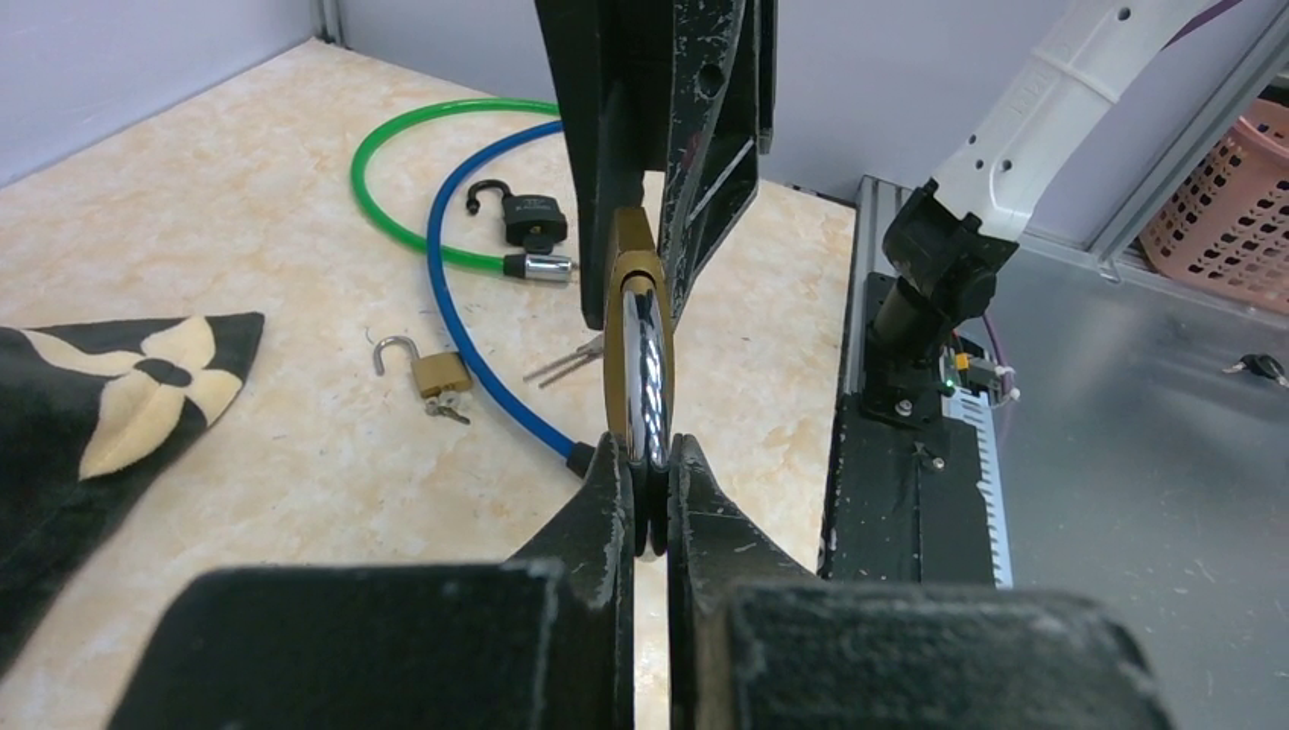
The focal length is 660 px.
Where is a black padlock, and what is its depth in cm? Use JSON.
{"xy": [534, 221], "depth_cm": 59.2}
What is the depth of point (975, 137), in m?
0.47
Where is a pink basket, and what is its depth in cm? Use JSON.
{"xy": [1215, 236], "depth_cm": 72.6}
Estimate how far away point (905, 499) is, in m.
0.48
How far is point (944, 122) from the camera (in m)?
0.75
